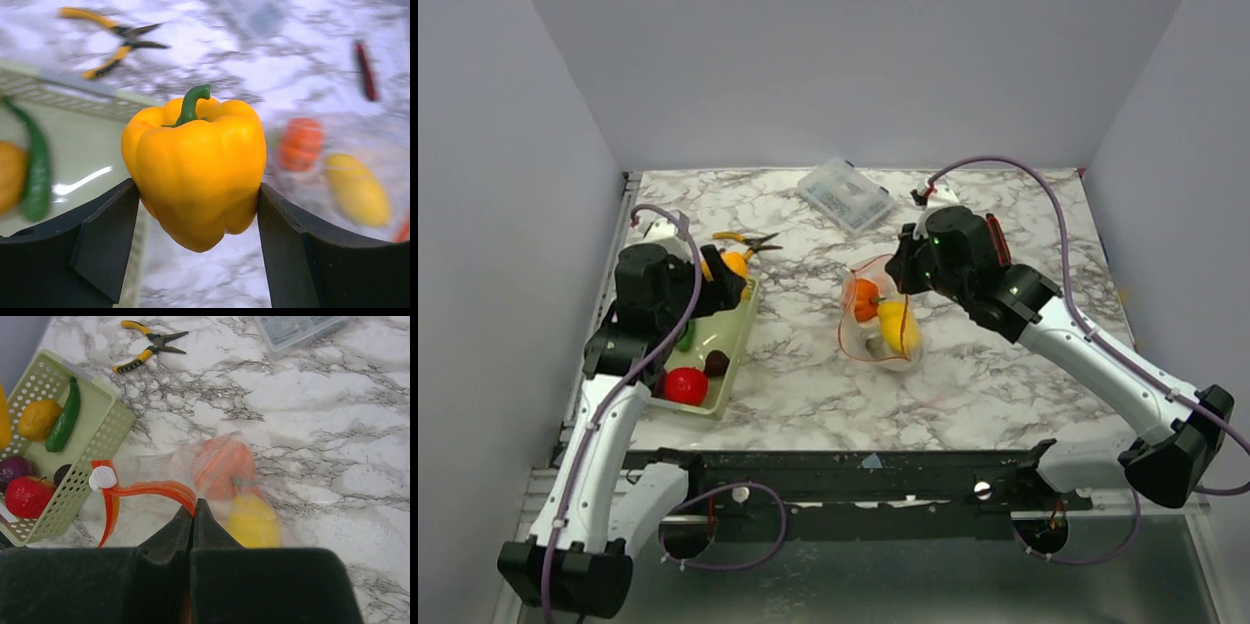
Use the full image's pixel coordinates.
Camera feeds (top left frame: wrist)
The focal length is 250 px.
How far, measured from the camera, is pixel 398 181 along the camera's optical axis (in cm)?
59.2

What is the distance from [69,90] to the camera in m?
0.30

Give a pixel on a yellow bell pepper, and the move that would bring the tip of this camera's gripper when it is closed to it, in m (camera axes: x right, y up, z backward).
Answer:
[195,170], offset (0.002, 0.013, 0.042)

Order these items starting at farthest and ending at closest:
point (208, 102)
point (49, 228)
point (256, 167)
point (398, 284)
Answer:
point (208, 102) > point (256, 167) > point (49, 228) > point (398, 284)

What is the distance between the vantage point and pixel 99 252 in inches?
3.69

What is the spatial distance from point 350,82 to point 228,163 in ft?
2.00

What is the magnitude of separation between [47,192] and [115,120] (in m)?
0.13

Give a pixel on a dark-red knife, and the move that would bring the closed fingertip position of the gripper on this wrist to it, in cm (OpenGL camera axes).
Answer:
[365,61], offset (39.0, 25.0, -45.0)

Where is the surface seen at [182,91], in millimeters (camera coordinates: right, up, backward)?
(-40, 110, -423)

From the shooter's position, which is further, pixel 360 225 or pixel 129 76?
pixel 129 76

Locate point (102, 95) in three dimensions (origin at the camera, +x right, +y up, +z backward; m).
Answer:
(-0.124, 0.073, -0.297)

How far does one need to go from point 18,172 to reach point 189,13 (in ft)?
1.24

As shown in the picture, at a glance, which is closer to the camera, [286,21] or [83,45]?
[83,45]

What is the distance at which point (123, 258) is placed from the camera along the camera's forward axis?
12.1 centimetres

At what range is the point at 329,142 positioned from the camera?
530 mm

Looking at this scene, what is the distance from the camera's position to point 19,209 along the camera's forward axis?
303 millimetres

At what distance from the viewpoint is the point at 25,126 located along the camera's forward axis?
31.1cm

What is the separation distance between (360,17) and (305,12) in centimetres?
19.5

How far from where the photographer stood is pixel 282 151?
14.71 inches
